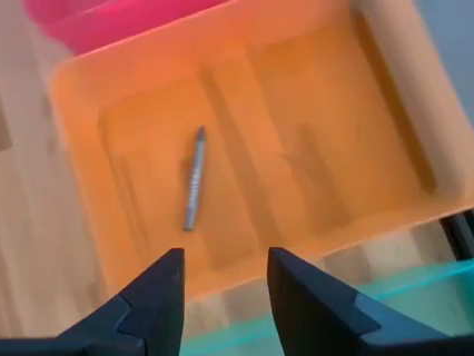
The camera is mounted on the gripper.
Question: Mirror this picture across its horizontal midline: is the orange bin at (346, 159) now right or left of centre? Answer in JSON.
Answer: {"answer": "right"}

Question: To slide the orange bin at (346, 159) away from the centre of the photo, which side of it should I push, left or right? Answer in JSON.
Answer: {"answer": "left"}

